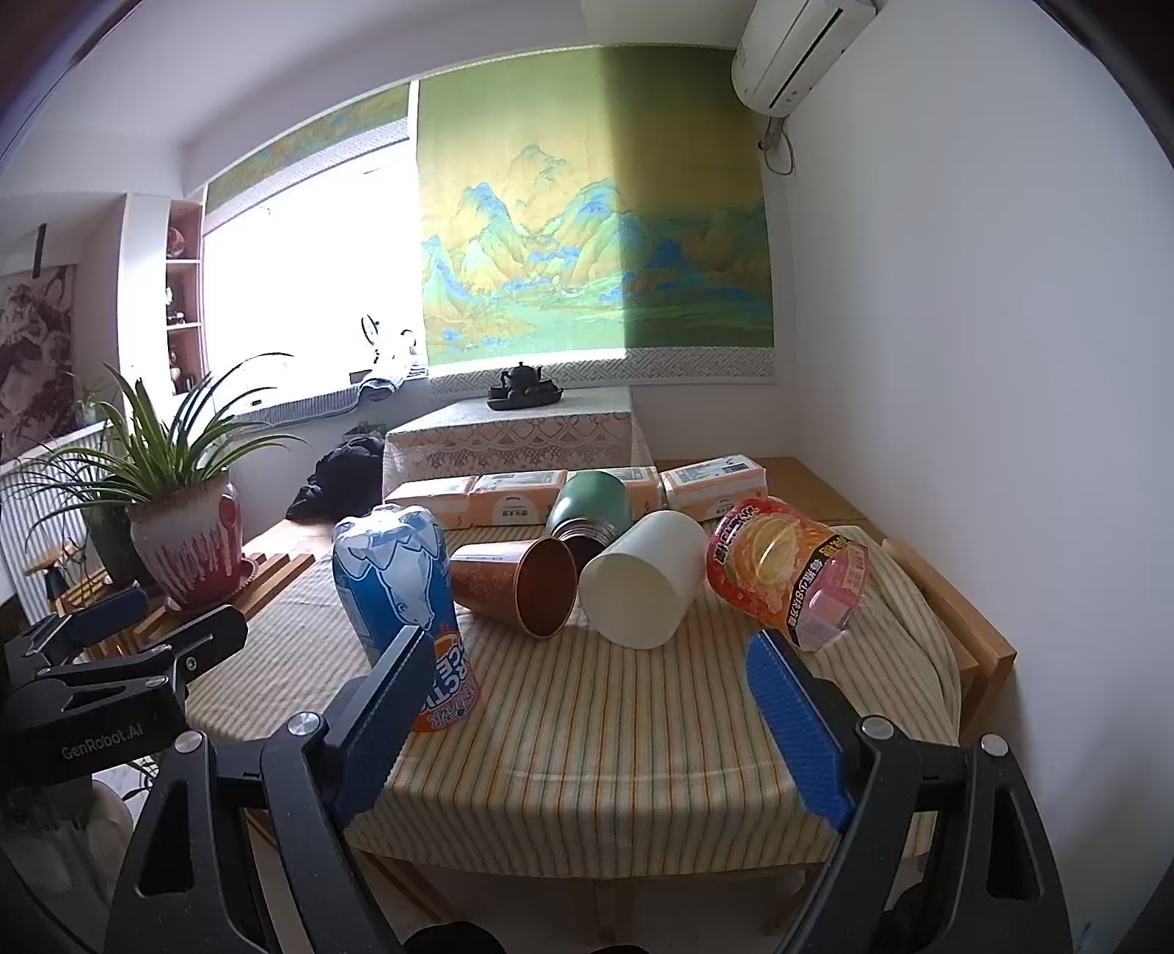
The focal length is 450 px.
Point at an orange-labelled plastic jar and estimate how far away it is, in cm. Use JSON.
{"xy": [793, 577], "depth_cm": 25.6}
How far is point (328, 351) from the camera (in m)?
2.386
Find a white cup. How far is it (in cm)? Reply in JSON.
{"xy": [640, 580], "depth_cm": 28.6}
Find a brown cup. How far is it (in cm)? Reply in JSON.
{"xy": [518, 585], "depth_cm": 29.6}
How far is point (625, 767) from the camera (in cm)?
21.2
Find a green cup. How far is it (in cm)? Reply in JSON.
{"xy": [591, 507], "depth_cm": 38.3}
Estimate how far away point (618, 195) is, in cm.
148.8
